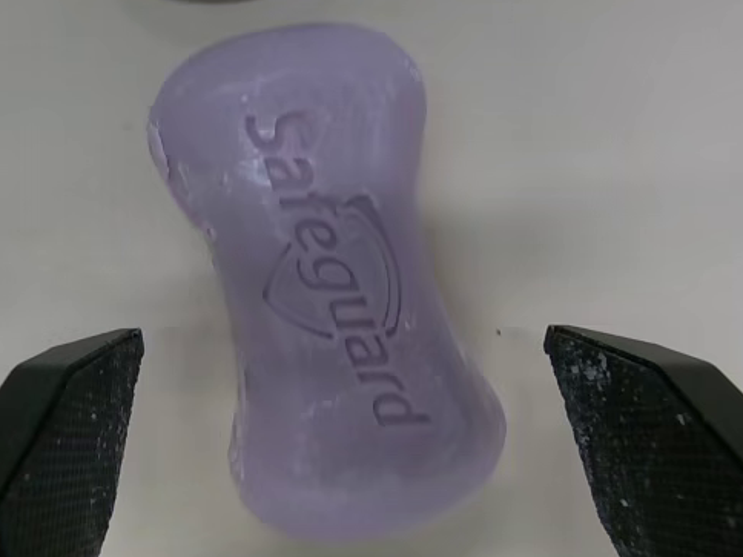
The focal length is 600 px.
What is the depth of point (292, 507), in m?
0.093
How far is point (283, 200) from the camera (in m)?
0.089
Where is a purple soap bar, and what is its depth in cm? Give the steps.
Location: (284, 132)
Edge pixels: (266, 32), (388, 533)
Size in pixels = sqrt((388 - 266)^2 + (533 - 32)^2) = 516 px
True size ≈ 8.1 cm
Distance from the camera = focal length * true size / size in pixels = 600 * 8.1 / 516 = 9.4 cm
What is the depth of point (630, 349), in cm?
8.2
